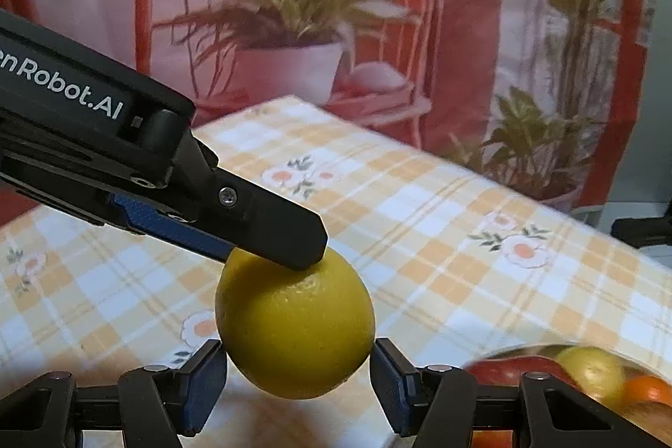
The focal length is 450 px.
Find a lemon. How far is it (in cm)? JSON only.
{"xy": [296, 332], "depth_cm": 12.4}
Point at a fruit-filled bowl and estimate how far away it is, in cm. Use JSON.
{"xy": [627, 387], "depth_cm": 16.1}
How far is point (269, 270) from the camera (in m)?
0.129
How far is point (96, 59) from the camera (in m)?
0.074
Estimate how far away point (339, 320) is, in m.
0.128
